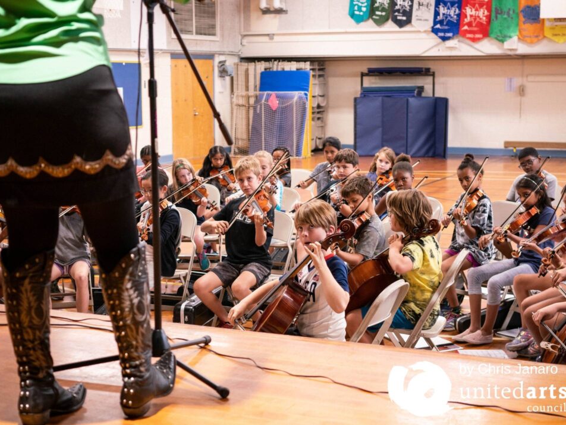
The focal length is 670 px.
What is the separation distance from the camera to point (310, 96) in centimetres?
1416

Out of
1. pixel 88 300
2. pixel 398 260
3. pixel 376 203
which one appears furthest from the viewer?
pixel 376 203

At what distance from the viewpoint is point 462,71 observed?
13930mm

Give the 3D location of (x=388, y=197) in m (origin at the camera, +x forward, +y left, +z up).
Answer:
(3.65, -0.58, 0.08)

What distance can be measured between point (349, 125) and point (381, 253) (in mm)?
11778

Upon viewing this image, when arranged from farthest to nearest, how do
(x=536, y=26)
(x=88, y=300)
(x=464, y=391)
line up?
(x=536, y=26) > (x=88, y=300) > (x=464, y=391)

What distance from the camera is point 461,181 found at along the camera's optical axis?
186 inches

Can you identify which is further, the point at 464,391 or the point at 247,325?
the point at 247,325

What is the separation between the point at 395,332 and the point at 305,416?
1621 mm

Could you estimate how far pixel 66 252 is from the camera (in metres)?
4.21

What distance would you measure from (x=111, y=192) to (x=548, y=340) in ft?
7.74

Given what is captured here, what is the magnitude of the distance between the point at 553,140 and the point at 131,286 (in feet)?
43.5

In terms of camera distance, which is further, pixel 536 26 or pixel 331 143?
pixel 536 26

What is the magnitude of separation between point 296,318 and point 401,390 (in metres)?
1.13

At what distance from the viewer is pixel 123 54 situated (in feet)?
37.6

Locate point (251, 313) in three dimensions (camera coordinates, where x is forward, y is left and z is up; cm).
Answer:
(308, 14, -47)

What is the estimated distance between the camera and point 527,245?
3.79 metres

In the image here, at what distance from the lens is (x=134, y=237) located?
1721 millimetres

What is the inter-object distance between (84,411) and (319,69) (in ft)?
44.3

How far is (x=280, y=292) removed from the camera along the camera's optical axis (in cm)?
300

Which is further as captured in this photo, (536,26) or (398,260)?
(536,26)

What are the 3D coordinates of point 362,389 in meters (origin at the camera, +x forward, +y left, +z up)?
(1.96, -0.23, -0.52)

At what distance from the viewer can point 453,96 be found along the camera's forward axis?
1413cm
